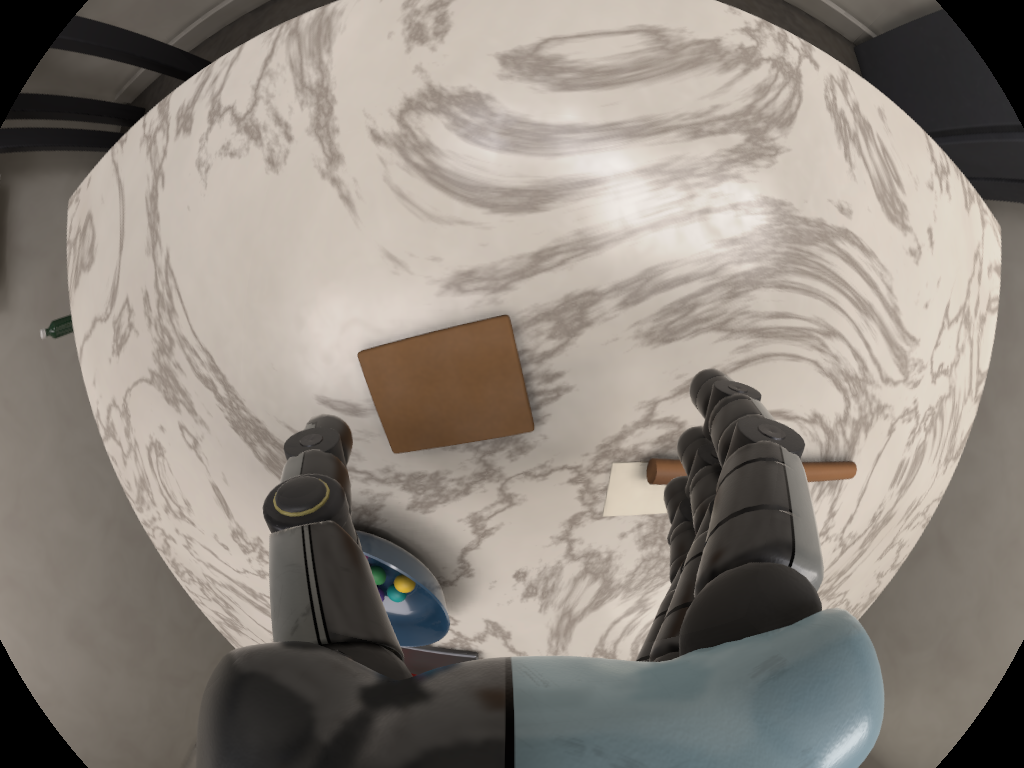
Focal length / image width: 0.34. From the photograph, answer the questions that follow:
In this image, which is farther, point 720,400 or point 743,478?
point 720,400

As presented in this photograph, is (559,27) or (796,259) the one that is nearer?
(559,27)

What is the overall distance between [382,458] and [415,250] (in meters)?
0.18

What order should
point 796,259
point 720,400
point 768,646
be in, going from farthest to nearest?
point 796,259
point 720,400
point 768,646

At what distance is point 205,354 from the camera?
0.857ft

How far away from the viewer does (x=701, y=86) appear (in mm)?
166

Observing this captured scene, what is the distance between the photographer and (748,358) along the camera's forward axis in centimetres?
23.8

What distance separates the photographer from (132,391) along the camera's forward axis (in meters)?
0.29

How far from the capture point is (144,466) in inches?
13.42

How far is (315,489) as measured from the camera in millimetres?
90

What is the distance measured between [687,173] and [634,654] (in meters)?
0.61

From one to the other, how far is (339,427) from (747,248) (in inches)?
11.68

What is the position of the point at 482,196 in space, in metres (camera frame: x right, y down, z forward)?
(-0.020, -0.128, 0.211)

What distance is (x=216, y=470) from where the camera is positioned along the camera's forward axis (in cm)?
31.5

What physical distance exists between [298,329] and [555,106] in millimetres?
264

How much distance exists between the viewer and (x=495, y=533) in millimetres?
308

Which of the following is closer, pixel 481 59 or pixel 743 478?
pixel 743 478

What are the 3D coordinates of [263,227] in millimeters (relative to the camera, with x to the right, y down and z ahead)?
(-211, -133, 219)

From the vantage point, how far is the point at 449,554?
0.32m

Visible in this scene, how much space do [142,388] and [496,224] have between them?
529 millimetres

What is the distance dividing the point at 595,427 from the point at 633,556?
166 mm

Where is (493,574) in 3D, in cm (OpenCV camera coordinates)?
(-2.0, 20.4, 33.0)

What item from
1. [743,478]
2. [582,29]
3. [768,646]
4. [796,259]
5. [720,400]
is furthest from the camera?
[796,259]
